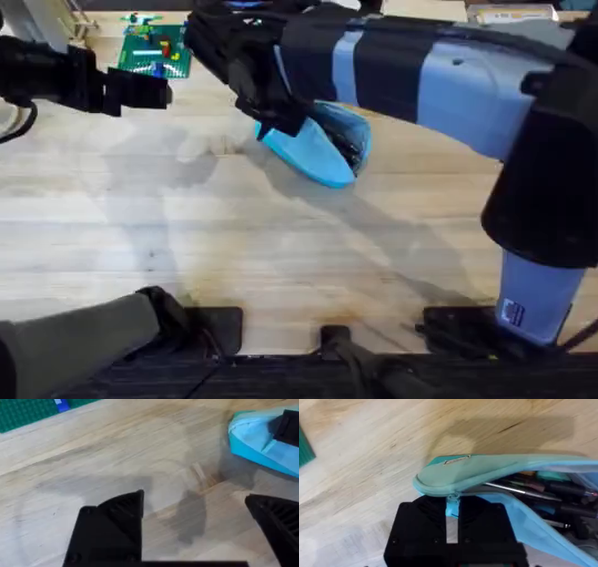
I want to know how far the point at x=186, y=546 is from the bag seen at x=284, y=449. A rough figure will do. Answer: 21 cm.
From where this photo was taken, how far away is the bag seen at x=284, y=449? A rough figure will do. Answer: 35 cm.
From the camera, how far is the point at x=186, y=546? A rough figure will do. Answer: 36 cm.
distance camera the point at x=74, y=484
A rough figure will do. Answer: 33 cm.
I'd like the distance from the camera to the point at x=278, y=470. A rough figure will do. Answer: 38 cm.
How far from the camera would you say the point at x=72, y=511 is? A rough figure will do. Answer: 33 cm.
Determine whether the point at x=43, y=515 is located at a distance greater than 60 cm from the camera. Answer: No.
